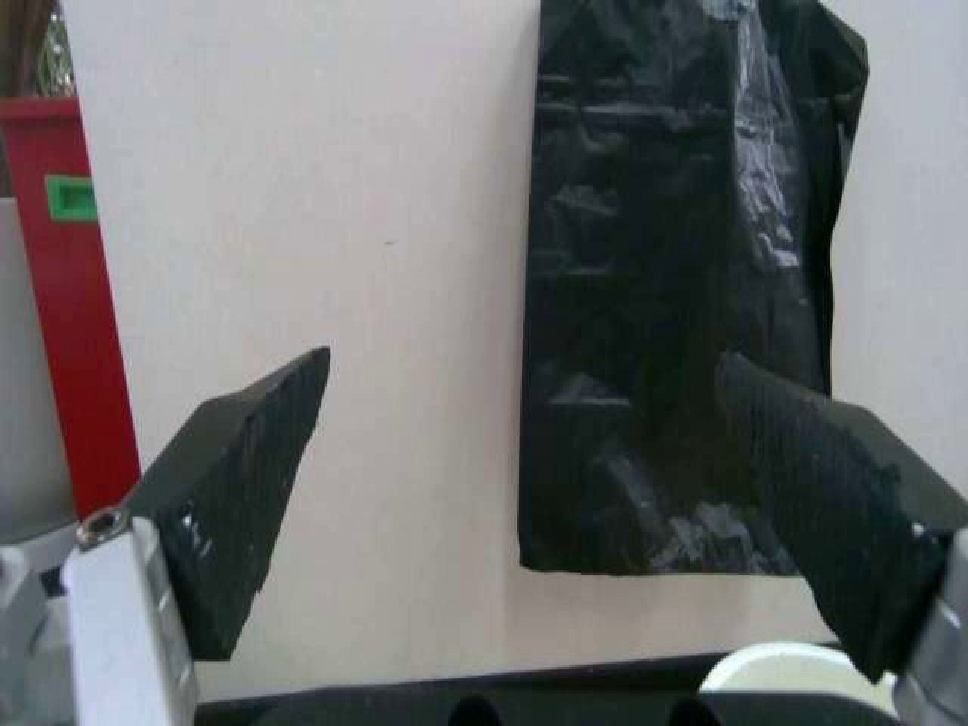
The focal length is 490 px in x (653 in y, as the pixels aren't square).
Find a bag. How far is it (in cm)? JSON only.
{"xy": [698, 120], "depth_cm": 44.3}
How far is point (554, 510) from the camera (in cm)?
47.9
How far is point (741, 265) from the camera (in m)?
0.463
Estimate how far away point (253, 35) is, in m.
0.438
